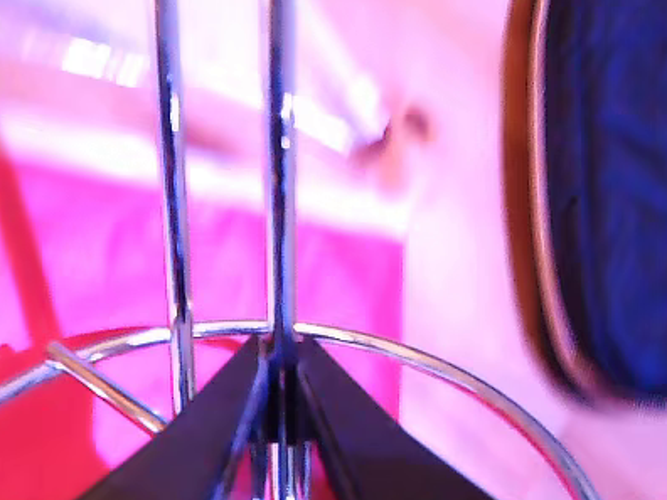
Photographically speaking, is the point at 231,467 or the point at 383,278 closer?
the point at 231,467

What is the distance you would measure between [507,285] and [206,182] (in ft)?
0.459

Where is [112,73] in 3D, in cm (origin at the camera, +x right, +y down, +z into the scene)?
(-8.5, -6.8, 28.5)

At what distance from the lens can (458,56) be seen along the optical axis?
1.207 ft

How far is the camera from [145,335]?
0.856ft

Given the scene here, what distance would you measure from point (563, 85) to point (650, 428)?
0.154 metres

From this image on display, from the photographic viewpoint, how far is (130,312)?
0.263m

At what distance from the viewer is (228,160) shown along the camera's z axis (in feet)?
0.971

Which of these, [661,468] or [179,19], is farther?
[661,468]

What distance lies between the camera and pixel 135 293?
0.265 metres

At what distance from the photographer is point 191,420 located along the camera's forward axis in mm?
99

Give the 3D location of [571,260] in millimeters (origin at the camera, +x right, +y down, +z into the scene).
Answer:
(94, 4, 315)

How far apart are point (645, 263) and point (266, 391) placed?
0.796 feet

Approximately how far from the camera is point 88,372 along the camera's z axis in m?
0.249

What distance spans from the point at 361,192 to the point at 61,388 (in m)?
0.143

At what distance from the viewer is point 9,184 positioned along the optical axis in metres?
0.256

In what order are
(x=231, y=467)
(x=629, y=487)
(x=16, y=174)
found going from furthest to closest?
(x=629, y=487), (x=16, y=174), (x=231, y=467)

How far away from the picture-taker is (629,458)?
342 mm

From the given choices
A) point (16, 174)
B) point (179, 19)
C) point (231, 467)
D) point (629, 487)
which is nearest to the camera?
point (231, 467)

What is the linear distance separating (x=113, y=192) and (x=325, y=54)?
11.8 cm

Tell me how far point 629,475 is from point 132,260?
0.226 m

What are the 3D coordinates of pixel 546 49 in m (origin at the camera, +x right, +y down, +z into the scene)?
(0.097, -0.092, 0.355)

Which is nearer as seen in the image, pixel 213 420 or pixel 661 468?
pixel 213 420
